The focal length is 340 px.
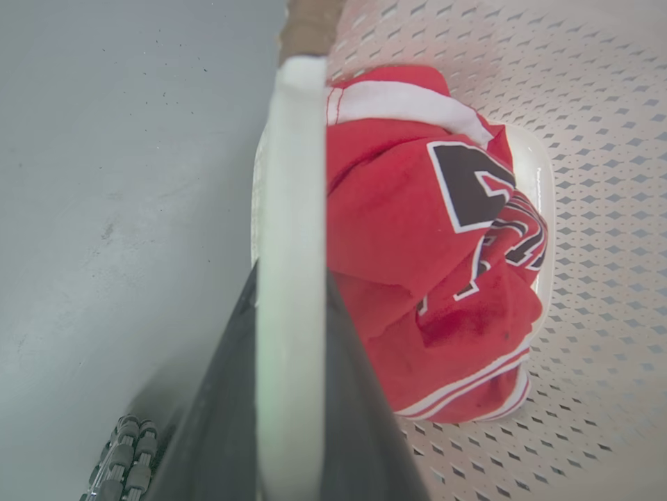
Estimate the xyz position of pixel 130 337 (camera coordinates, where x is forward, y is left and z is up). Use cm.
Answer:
(37.8, 23.6, -10.2)

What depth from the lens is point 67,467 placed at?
0.367 metres

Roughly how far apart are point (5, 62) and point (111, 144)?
0.465ft

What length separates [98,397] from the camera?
1.219 ft

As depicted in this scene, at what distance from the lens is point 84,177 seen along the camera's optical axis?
34.6 cm

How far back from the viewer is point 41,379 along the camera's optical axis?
1.147 feet

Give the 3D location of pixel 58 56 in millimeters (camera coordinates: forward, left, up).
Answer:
(332, 304, 215)

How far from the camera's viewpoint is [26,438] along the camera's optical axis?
350mm

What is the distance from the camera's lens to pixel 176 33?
1.210 feet

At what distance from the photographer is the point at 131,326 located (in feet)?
1.235

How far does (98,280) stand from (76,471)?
0.233m

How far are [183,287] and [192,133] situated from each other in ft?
0.598

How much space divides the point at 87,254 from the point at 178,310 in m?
0.119

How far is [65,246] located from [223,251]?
0.565ft

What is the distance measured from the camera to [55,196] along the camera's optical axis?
0.338 meters

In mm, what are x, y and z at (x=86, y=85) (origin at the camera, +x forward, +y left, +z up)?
(343, 275, 184)

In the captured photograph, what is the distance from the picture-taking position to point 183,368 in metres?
0.404

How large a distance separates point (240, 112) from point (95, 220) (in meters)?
0.207
